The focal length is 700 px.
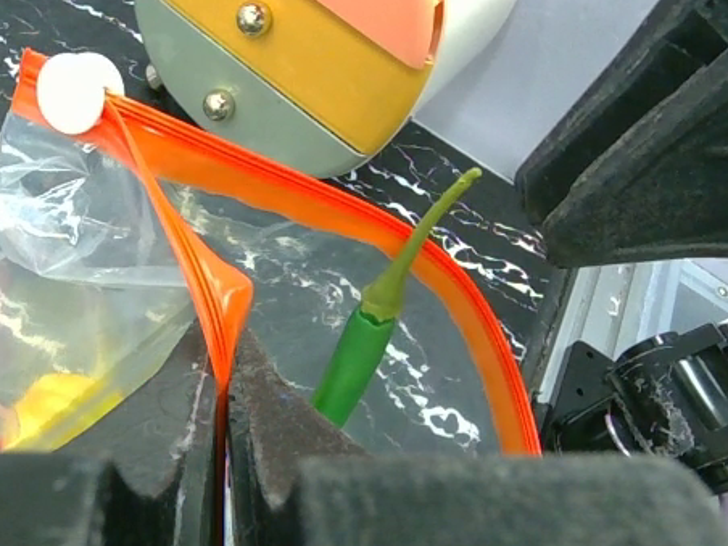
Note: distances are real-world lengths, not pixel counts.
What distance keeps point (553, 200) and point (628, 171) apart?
0.098 feet

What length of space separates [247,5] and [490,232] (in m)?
0.30

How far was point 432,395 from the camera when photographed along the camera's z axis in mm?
502

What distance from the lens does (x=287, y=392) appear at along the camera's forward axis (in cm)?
10.4

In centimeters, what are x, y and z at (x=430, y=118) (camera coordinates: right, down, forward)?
(6.0, -14.6, 67.8)

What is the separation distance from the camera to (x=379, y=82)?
423 millimetres

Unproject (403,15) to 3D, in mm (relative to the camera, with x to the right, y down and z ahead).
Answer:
(20, -140, 385)

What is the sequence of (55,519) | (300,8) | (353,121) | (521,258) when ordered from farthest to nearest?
(521,258) > (353,121) > (300,8) > (55,519)

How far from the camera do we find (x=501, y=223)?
0.64 m

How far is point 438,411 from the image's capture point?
1.631 ft

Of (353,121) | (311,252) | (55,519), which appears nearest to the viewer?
(55,519)

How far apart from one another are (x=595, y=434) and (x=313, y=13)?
12.73 inches

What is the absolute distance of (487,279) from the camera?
0.59 metres

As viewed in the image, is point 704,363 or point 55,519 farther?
point 704,363

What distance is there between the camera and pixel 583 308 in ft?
2.04

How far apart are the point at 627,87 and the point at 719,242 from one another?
1.54 inches

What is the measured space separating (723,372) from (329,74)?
0.911 feet

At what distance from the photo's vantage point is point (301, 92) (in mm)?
457

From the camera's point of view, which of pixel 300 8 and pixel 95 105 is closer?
pixel 95 105

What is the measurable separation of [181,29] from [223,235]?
0.15m

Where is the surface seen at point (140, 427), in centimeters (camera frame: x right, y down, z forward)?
(-2.9, 2.0, 8.7)

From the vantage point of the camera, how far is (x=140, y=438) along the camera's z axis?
0.08 meters
